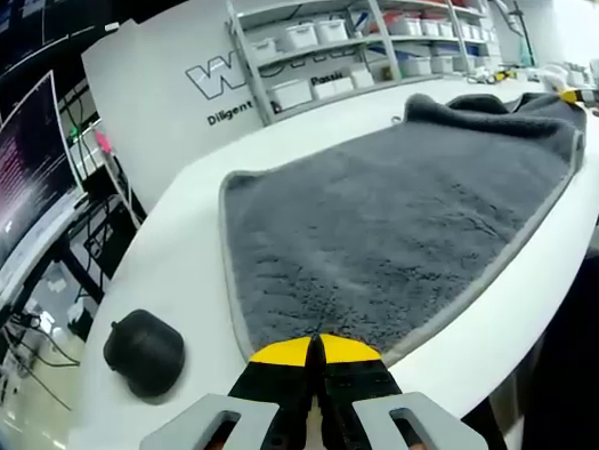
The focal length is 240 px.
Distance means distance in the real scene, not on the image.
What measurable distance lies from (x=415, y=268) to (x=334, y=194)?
0.422 feet

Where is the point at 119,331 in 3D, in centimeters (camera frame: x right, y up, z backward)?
(-12.9, -7.4, -12.4)

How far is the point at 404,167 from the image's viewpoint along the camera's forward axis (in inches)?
9.67

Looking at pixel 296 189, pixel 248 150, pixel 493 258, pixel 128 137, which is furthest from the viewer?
pixel 128 137

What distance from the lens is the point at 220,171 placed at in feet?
1.849

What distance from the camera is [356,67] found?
2.376 meters

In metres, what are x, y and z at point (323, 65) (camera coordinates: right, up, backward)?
(0.270, 1.943, -2.490)

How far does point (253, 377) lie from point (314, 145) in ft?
1.449

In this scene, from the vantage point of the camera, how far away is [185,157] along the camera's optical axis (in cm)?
243.1

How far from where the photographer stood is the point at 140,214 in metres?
2.331

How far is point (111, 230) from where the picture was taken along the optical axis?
1768 mm

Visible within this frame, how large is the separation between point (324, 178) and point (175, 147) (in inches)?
103.14

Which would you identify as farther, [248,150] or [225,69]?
[225,69]

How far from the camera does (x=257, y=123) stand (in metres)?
2.596

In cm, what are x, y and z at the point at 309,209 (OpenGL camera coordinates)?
(1.0, 1.5, -23.5)

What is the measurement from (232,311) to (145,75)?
2.911 metres

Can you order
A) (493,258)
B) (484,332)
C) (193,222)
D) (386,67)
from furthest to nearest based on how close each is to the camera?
(386,67), (193,222), (493,258), (484,332)

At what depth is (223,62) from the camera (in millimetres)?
2156

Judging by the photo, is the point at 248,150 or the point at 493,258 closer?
the point at 493,258

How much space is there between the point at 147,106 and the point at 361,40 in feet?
7.683

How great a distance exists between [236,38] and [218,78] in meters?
0.512

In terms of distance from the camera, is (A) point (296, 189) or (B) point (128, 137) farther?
(B) point (128, 137)

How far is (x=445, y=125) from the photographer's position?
1.075 feet
